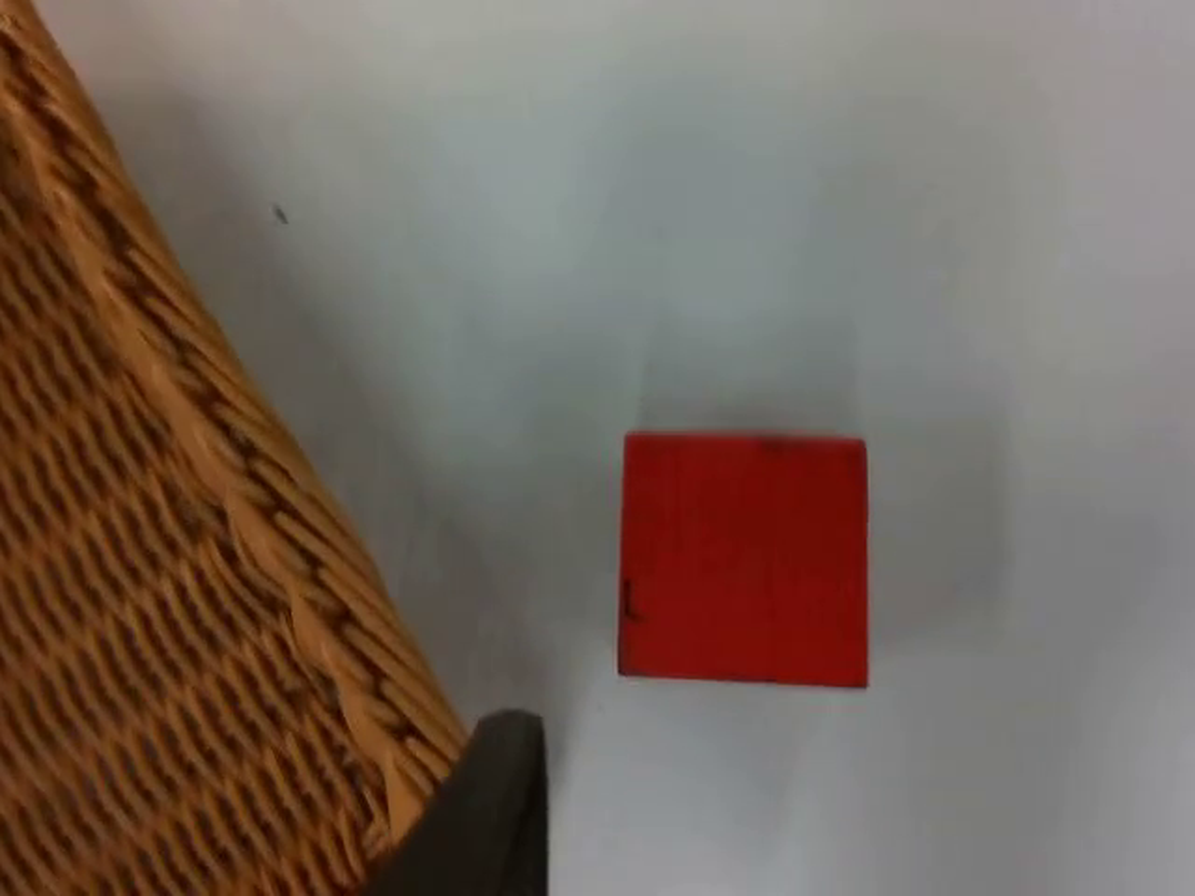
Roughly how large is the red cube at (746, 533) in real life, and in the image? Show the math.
True span ~ 4.7 cm
Edge pixels: (742, 679), (749, 436)
Span in the image = sqrt((749 - 742)**2 + (679 - 436)**2) = 243 px
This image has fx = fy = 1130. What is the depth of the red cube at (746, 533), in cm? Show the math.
Distance = focal length * true span / span in the image = 1130 * 4.7 / 243 = 21.9 cm
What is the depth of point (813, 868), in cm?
25.7
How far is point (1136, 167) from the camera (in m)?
0.271
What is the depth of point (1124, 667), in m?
0.256
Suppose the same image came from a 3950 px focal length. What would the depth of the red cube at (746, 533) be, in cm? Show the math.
Distance = focal length * true span / span in the image = 3950 * 4.7 / 243 = 76.4 cm
